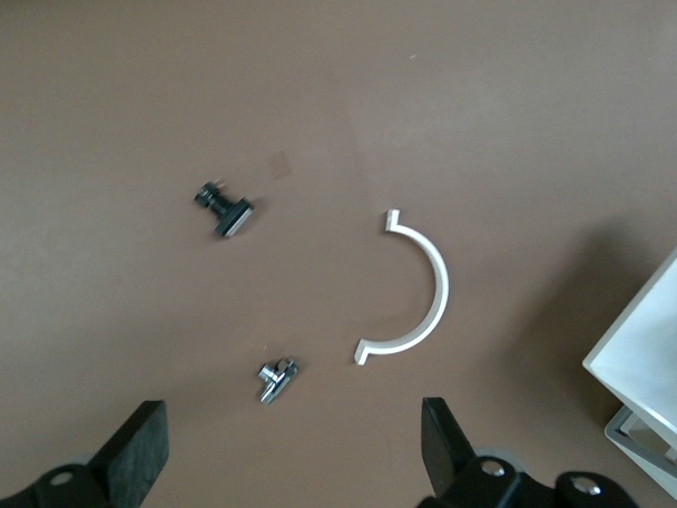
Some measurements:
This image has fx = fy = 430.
For the white curved plastic strip @ column 369, row 347, what's the left/right correction for the gripper? 6.5 centimeters right
i need the depth for the white curved plastic strip @ column 369, row 347 53.0 centimeters
